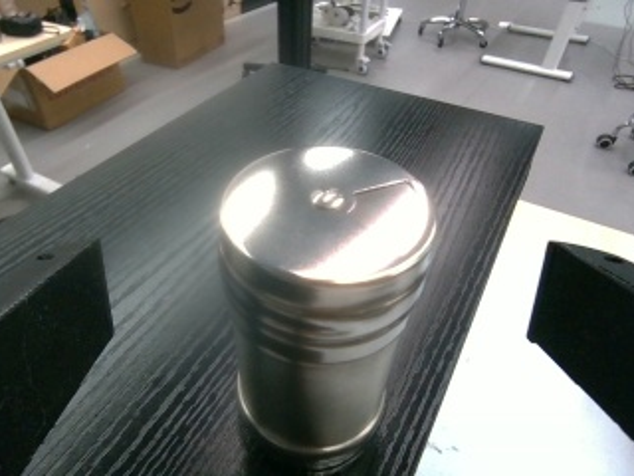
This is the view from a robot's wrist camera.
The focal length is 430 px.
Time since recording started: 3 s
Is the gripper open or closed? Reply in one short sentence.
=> The gripper is open.
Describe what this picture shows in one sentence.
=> A shiny silver metal container with a round lid stands on a black wood-grain surface between two black gripper jaws, with cardboard boxes and white-framed furniture on the grey floor behind.
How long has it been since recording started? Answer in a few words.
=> 3 seconds
How far does the camera sit from the canister at (327, 298)? Answer in a sentence.
=> The canister at (327, 298) lies at roughly 6.8 cm from the camera.
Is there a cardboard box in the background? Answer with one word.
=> Yes
